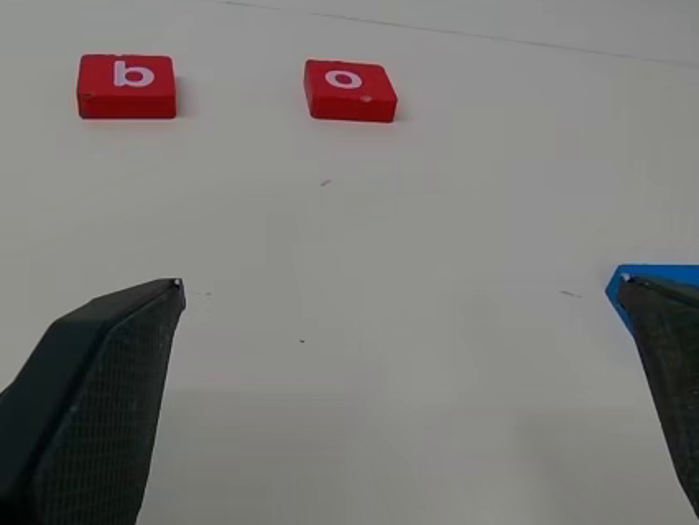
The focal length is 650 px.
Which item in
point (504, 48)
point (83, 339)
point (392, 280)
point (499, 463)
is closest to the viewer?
point (83, 339)

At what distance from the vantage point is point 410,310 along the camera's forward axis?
162 millimetres

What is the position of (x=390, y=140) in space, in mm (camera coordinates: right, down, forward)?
(14, -43, 228)

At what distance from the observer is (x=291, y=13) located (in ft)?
1.002

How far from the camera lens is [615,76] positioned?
308 millimetres

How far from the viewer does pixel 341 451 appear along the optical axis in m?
0.126

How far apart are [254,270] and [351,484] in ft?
0.207

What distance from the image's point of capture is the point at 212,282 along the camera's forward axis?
0.158 metres

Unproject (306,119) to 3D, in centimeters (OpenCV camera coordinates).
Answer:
(-1.5, -5.1, 23.0)

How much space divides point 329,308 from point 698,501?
91 millimetres

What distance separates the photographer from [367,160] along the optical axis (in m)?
0.216

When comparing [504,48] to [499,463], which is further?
[504,48]

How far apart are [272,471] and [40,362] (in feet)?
0.187

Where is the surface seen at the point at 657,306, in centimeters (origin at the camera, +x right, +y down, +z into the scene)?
(4.4, 0.6, 9.4)

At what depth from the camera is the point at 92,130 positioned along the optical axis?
0.202m

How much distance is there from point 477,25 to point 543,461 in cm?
26.1

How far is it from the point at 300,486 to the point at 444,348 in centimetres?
5.2

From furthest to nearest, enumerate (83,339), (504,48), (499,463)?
(504,48) → (499,463) → (83,339)

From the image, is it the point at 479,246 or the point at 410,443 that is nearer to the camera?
the point at 410,443

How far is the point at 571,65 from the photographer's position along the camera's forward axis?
31.0 centimetres

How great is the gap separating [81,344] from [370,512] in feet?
0.222

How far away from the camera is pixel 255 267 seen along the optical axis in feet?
0.541

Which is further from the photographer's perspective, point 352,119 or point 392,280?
point 352,119
